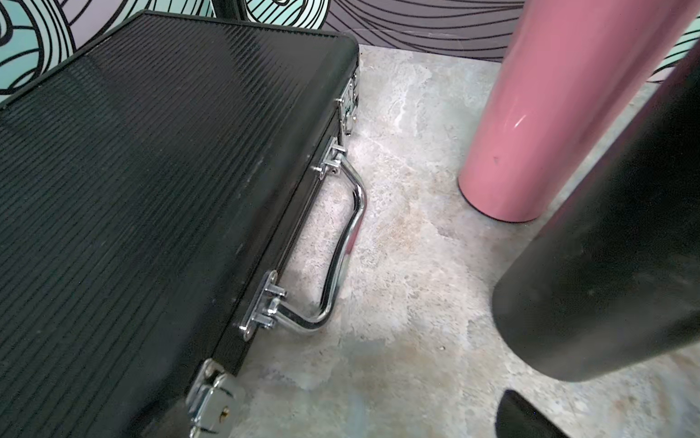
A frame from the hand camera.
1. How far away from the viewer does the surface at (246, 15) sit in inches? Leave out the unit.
16.0
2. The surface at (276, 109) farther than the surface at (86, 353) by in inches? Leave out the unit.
3.2
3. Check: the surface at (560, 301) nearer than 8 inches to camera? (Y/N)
Y
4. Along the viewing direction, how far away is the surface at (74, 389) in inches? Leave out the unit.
4.0
